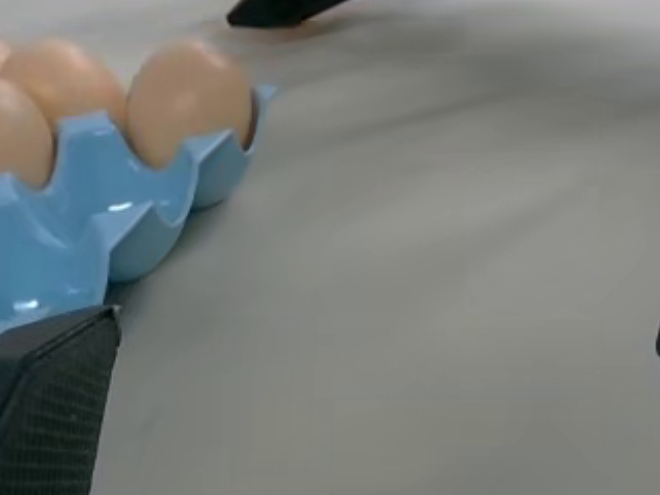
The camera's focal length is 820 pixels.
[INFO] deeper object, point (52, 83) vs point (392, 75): point (392, 75)
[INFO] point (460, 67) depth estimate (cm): 36.0
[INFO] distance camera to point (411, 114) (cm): 32.6
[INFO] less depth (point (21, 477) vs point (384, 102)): point (21, 477)
